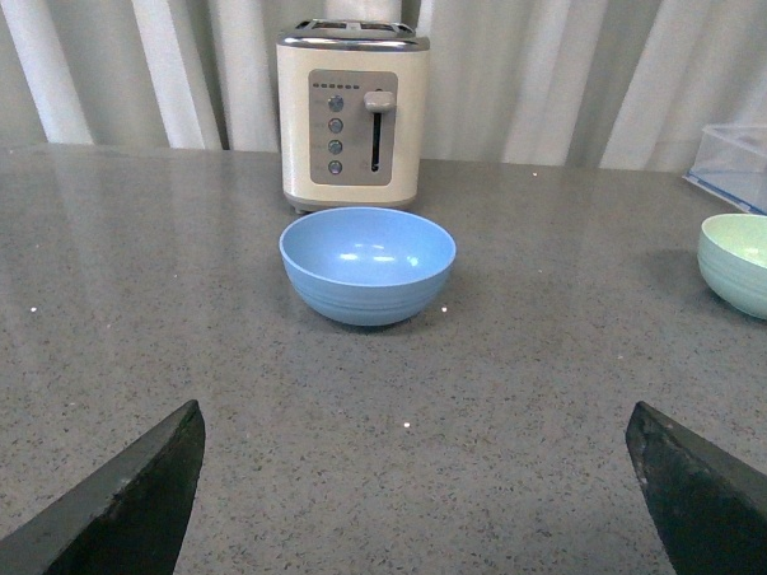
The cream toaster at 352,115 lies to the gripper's left.
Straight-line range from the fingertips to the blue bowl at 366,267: thirty-five centimetres.
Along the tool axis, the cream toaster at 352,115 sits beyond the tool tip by forty-four centimetres.
